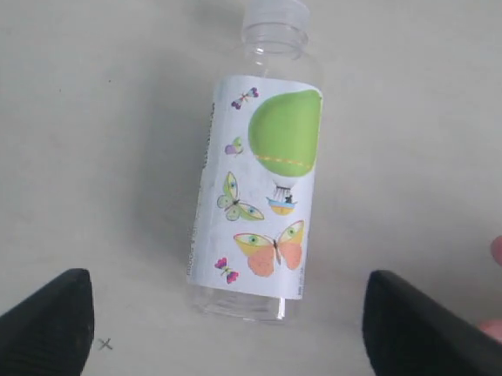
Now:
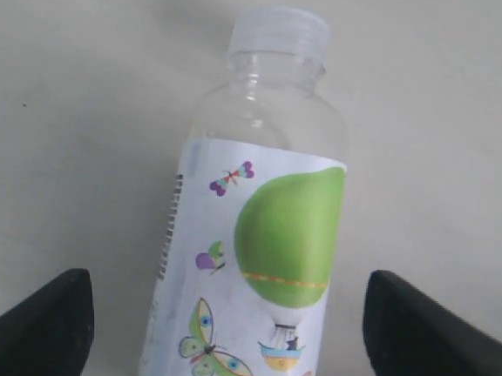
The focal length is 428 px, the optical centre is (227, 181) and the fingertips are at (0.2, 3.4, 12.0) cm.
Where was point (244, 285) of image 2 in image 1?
[256, 162]
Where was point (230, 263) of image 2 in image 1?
[246, 149]
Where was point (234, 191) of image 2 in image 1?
[246, 106]
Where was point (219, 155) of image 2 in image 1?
[236, 85]
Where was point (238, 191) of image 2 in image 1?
[249, 105]
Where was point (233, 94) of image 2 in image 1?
[245, 51]
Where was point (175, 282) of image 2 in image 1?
[213, 165]
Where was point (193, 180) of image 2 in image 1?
[220, 103]
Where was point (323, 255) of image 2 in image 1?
[307, 146]
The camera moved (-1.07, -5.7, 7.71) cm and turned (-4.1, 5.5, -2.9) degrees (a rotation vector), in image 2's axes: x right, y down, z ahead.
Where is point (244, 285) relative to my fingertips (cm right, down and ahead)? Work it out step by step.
Match in image 1: (256, 162)
Lens distortion: small
With the camera's turn undone = (256, 162) rotated by (4.1, -5.5, 2.9) degrees = (217, 132)
Parallax in y = 132 − 285 = -153 px
Pixels from centre = 132 − 181 = -49 px
Depth = (focal length × move down − pixels from centre × move ahead) ÷ parallax = (428 × (-5.7) − (-49) × 7.71) ÷ (-153) = (-2439.6 − (-377.79)) ÷ (-153) = -2061.81 ÷ (-153) = 13.5 cm
Right of the camera = (x − centre x) × depth ÷ focal length = (244 − 227) × 13.5 ÷ 428 = 0.5 cm
Down from the camera = (y − centre y) × depth ÷ focal length = (285 − 181) × 13.5 ÷ 428 = 3.3 cm
Offset = (right, down, depth) − fingertips = (0.5, 3.3, 13.5) − (0.2, 3.4, 12.0) = (0.3, -0.1, 1.5) cm
Would the fingertips close on that exact spot? maybe
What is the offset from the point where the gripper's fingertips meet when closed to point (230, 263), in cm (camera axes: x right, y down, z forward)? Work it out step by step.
Match in image 1: (246, 149)
Lens distortion: small
With the camera's turn undone = (246, 149) rotated by (4.1, -5.5, 2.9) degrees = (207, 118)
Parallax in y = 118 − 263 = -145 px
Pixels from centre = 118 − 181 = -63 px
Depth = (focal length × move down − pixels from centre × move ahead) ÷ parallax = (428 × (-5.7) − (-63) × 7.71) ÷ (-145) = (-2439.6 − (-485.73)) ÷ (-145) = -1953.87 ÷ (-145) = 13.5 cm
Right of the camera = (x − centre x) × depth ÷ focal length = (230 − 227) × 13.5 ÷ 428 = 0.1 cm
Down from the camera = (y − centre y) × depth ÷ focal length = (263 − 181) × 13.5 ÷ 428 = 2.6 cm
Offset = (right, down, depth) − fingertips = (0.1, 2.6, 13.5) − (0.2, 3.4, 12.0) = (-0.1, -0.8, 1.5) cm
Would the fingertips close on that exact spot? no
